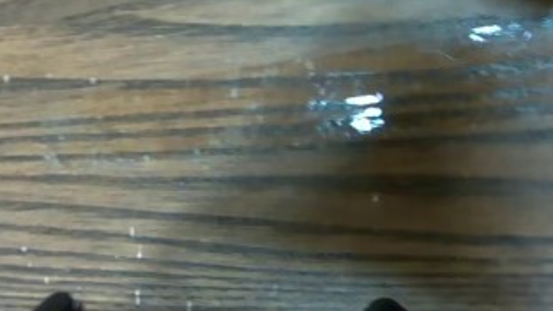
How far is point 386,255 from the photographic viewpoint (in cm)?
11.9

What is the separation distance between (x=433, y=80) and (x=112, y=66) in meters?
0.070

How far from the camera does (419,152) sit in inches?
4.55

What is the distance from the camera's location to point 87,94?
130 millimetres

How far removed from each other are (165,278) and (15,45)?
0.066 m

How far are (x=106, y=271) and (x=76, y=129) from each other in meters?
0.034

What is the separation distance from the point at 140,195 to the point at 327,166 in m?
0.043

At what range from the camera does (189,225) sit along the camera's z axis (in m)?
0.128

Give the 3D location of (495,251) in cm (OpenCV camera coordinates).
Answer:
(4.2, 1.8, 11.5)

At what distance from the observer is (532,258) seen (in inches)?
4.46

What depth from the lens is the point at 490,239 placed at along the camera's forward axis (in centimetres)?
11.5

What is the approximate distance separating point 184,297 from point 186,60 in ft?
0.175

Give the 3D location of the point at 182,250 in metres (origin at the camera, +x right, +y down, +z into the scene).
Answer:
(-0.021, 0.021, 0.129)

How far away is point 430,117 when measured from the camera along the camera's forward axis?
0.114 metres

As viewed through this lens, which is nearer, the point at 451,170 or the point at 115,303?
the point at 451,170

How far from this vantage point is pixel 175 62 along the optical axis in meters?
0.124

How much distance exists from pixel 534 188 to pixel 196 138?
68 mm

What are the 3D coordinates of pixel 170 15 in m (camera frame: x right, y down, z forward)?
(-0.024, -0.031, 0.123)

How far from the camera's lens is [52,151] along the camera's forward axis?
0.440 feet
